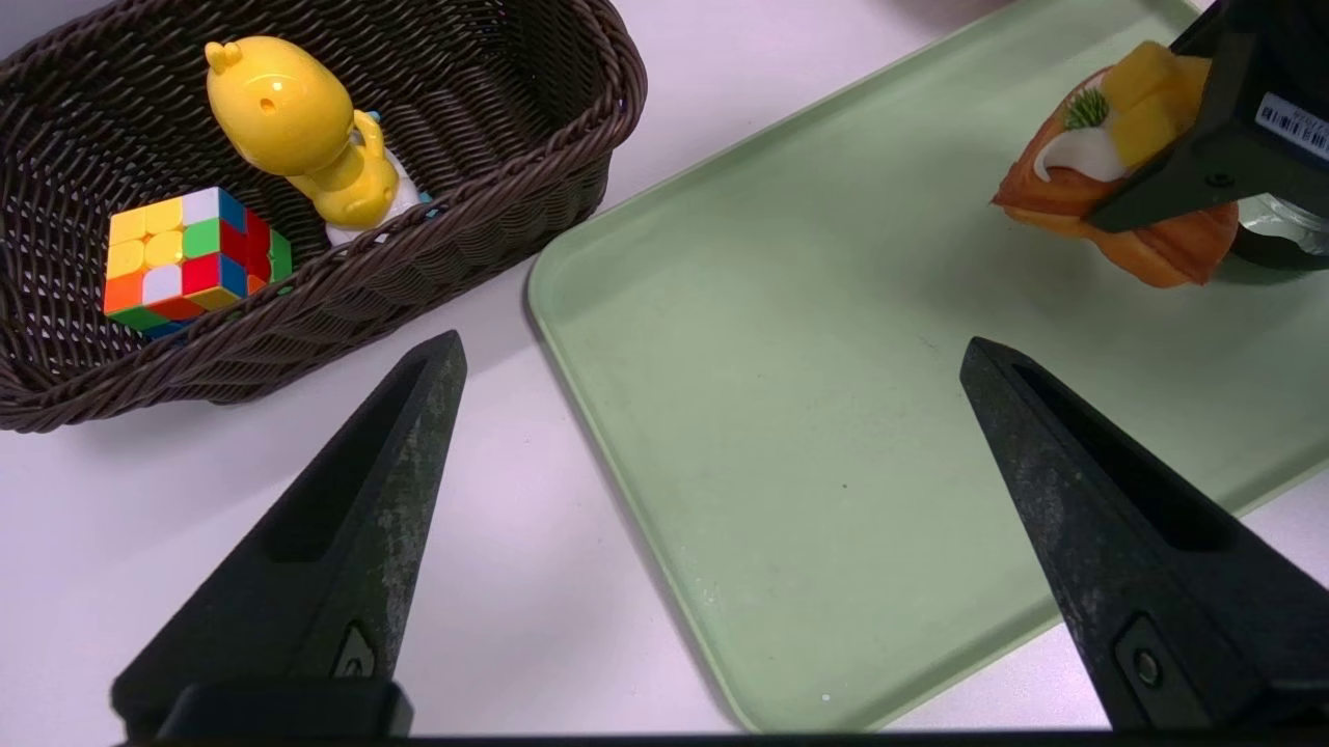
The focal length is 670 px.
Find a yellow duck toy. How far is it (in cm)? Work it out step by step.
Location: (288, 117)
Endpoints: (259, 167), (342, 85)
Apparent span = √((342 − 259)² + (167 − 85)²) = 117 px
Actual span ≈ 4.9 cm
Distance from the camera = focal length × actual span ÷ apparent span = 670 × 4.9 ÷ 117 = 28.1 cm
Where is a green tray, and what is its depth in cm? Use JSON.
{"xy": [763, 307], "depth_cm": 33.6}
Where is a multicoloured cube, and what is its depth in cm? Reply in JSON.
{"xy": [195, 252], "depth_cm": 30.3}
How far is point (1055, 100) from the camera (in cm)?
35.5
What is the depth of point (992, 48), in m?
0.373
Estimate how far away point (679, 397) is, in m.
0.326
